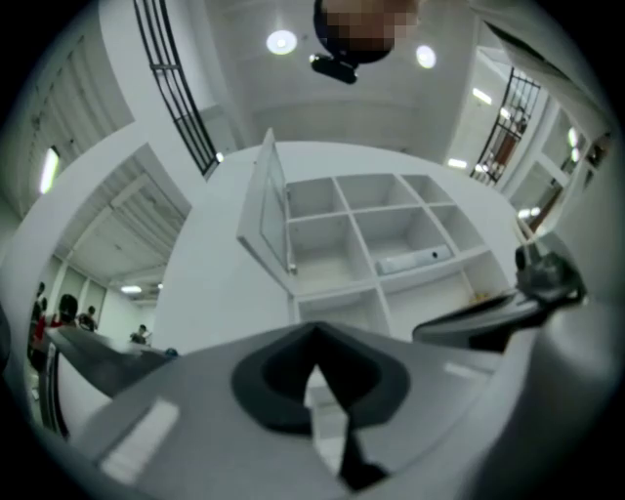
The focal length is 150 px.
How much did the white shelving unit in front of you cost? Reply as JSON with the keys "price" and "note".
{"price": null, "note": "The photo doesn't show what the shelving unit cost, so I can't tell."}
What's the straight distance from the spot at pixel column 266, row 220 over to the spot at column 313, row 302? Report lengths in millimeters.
294
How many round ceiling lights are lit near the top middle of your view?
There are two round ceiling lights lit there.
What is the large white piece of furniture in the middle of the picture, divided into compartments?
A white cabinet with open shelves
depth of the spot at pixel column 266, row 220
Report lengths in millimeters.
324
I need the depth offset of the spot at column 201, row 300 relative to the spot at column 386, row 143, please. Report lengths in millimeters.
-3479
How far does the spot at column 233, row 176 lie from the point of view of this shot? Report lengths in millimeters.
1445
